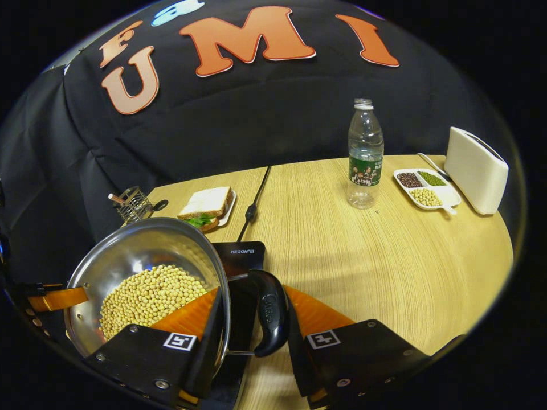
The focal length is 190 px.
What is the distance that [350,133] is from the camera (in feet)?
0.851

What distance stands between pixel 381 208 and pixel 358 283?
0.180m

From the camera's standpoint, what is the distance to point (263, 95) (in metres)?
0.456

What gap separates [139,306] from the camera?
0.523ft

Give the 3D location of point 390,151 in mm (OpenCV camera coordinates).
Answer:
(426, -215, 532)

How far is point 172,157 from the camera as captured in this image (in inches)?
24.42

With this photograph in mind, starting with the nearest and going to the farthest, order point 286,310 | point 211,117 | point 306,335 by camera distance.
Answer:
point 306,335, point 286,310, point 211,117

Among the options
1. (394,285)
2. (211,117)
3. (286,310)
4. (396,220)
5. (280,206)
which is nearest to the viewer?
(286,310)

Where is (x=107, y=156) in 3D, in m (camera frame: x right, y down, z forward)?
(-0.804, -0.286, 0.590)

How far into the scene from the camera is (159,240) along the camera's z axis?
0.207 metres

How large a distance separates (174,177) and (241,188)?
40.6 cm

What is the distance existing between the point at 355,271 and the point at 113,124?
1.003 m

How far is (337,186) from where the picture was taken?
40.6cm

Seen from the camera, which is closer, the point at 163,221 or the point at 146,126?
the point at 163,221

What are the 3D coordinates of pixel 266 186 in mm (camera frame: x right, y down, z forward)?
(-17, -53, 457)

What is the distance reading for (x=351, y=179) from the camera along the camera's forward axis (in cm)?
30.9

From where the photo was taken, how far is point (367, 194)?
12.07 inches

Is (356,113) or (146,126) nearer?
(356,113)

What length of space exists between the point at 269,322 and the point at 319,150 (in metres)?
0.583

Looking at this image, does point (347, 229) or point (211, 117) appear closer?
point (347, 229)

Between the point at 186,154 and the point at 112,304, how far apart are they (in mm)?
614

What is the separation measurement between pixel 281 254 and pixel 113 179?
90.8 centimetres

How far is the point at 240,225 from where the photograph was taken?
1.166 feet
